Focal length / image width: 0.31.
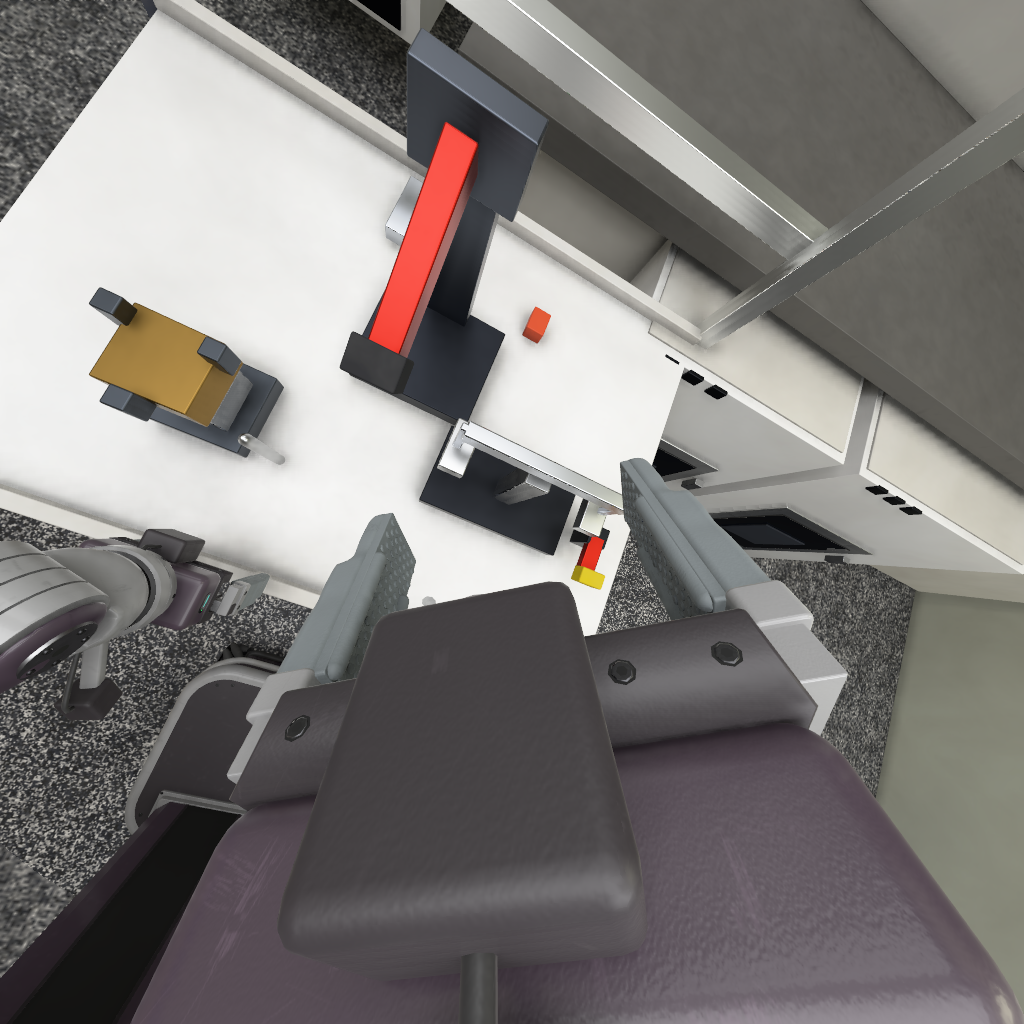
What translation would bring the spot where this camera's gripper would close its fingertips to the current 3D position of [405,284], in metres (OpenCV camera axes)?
(-0.080, -0.174, 0.121)

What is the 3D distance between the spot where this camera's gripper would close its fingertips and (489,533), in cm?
41.9

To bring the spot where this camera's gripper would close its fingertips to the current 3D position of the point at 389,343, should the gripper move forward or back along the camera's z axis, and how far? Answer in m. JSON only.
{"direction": "forward", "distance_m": 0.132}

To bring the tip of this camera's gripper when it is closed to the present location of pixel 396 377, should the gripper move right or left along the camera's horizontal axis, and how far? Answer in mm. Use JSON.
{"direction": "left", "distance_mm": 90}

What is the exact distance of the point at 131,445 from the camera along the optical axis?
0.457 meters

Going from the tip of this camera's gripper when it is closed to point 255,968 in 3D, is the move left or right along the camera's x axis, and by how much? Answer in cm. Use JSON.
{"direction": "left", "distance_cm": 3.0}

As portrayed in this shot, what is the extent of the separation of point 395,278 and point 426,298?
3.2 centimetres

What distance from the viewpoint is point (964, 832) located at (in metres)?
1.626

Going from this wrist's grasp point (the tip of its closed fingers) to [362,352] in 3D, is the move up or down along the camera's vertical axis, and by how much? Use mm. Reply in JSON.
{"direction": "up", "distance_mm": 122}

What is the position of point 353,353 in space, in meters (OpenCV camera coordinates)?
(-0.120, -0.120, 0.280)

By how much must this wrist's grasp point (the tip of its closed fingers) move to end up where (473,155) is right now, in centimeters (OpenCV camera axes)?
(-2.7, -25.3, 10.2)

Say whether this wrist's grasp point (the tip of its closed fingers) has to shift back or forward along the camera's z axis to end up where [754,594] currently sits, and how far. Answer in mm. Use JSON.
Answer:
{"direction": "back", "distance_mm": 78}

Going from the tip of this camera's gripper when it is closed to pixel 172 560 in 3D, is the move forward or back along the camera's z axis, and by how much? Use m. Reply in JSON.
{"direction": "forward", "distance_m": 0.160}

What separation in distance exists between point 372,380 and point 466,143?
17.5 centimetres

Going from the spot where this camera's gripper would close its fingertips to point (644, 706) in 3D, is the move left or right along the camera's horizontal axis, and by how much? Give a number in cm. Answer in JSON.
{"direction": "right", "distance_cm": 2.2}

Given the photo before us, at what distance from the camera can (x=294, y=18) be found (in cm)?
136.0

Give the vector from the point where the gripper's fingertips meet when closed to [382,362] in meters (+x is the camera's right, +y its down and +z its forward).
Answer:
(-0.099, -0.116, 0.125)

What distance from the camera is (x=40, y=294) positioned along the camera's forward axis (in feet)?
1.450

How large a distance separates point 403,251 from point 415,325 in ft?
0.166

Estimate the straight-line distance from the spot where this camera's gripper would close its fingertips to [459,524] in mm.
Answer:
412
